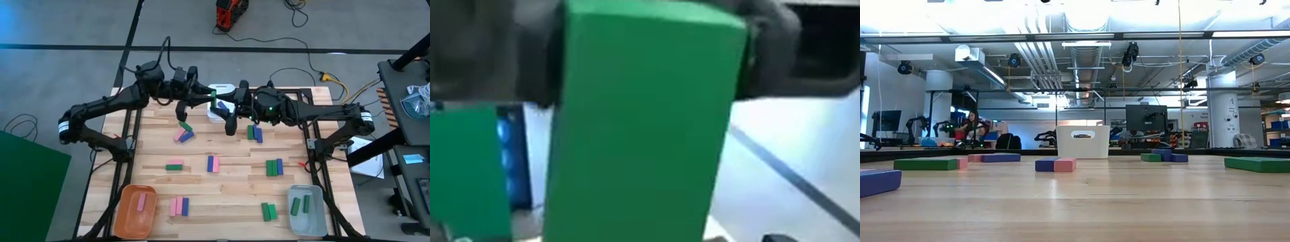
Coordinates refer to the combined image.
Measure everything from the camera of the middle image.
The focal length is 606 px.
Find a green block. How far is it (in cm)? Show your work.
Location: (627, 205)
Opposite edges: (546, 204), (705, 220)
Size in the image = sqrt((705 - 546)^2 + (220 - 204)^2) = 160 px
Real size ≈ 2.4 cm
Depth = focal length * real size / size in the image = 606 * 2.4 / 160 = 9.1 cm
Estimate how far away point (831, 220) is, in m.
2.316
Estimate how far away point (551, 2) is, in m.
0.089
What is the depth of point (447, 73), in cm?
13.4
